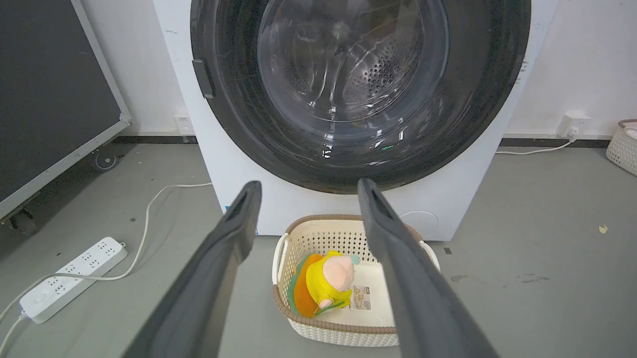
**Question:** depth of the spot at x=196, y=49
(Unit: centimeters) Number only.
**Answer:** 36.9

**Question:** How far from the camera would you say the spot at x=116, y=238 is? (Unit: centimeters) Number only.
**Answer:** 74.5

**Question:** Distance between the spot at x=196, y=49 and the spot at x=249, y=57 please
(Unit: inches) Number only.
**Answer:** 3.2

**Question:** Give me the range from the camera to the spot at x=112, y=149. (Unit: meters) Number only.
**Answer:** 1.084

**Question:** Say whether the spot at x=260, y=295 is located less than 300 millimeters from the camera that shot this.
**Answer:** no

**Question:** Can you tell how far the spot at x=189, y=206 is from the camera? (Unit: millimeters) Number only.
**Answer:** 843

